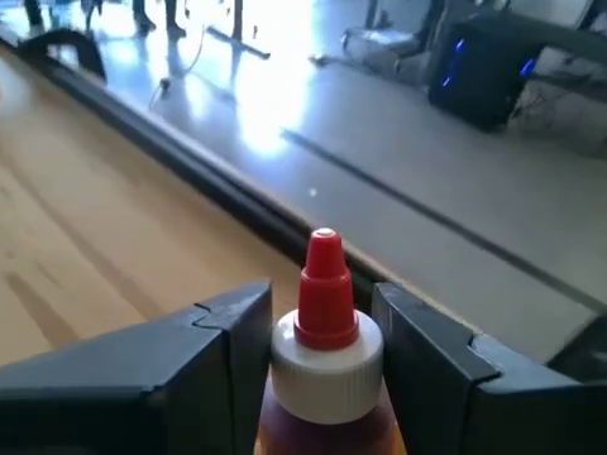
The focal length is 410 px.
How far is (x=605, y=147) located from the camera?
2.45 meters

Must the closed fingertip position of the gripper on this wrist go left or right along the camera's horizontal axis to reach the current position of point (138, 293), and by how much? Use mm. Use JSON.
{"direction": "left", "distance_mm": 105}

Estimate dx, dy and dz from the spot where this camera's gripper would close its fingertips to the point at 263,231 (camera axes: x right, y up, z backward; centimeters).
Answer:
(-3.5, 1.6, -18.0)

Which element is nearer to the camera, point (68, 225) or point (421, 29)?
point (68, 225)

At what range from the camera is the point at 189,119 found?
2.13 meters

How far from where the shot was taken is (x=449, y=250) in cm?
160.2

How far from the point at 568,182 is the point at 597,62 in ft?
2.31

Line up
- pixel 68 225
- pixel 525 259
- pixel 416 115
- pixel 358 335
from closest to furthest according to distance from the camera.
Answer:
pixel 358 335, pixel 68 225, pixel 525 259, pixel 416 115

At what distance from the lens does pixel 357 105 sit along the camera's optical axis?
98.65 inches

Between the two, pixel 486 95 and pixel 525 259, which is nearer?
pixel 525 259

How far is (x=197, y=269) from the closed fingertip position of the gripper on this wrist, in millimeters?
170

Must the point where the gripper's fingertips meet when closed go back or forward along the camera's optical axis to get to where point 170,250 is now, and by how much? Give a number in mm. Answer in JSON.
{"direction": "forward", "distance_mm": 162}

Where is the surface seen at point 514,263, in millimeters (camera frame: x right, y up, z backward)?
(804, -138, -1592)

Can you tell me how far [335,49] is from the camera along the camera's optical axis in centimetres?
313.7

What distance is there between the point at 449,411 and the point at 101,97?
0.42 m

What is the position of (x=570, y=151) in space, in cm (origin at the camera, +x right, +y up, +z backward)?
(151.8, 43.5, -236.9)

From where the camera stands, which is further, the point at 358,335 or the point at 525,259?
the point at 525,259

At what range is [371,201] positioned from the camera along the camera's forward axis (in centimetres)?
178.3

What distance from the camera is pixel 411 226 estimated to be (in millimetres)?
1681

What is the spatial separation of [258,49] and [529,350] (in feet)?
8.31

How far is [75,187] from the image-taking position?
12.06 inches

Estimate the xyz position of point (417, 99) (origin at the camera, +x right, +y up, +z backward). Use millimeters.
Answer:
(742, 835, -2690)

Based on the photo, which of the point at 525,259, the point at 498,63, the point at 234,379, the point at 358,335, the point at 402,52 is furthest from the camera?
the point at 402,52

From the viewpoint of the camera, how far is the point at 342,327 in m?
0.09

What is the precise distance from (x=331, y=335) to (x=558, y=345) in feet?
4.96

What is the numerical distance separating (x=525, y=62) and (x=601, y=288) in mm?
1289

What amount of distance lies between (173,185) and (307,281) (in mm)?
262
